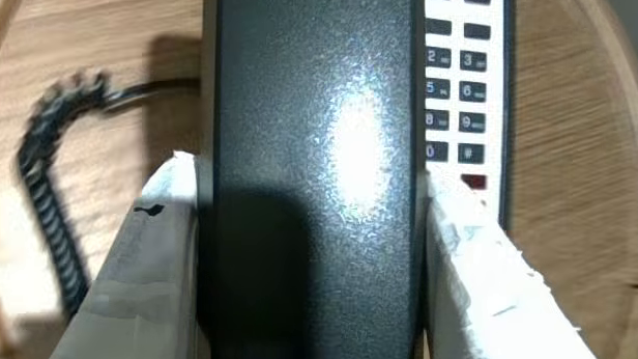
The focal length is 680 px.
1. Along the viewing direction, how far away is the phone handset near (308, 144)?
12.0 centimeters
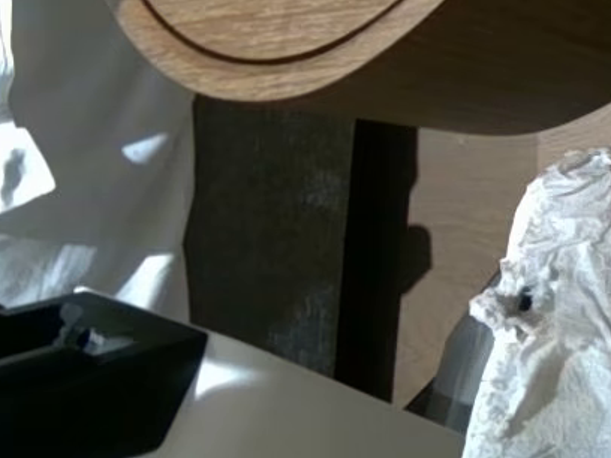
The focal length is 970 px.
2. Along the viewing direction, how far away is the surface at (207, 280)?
101.2 centimeters
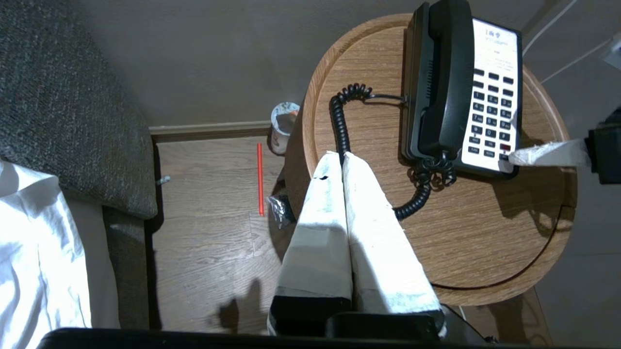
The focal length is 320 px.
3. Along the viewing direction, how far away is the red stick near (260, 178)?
98.9 centimeters
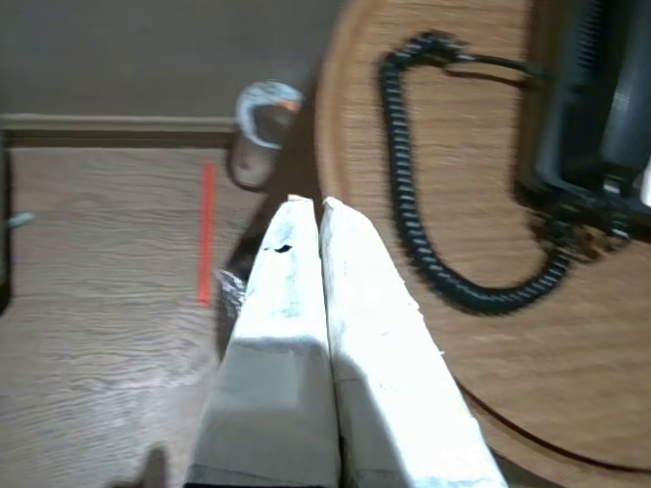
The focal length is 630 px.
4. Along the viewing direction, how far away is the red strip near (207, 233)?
97.4 centimeters
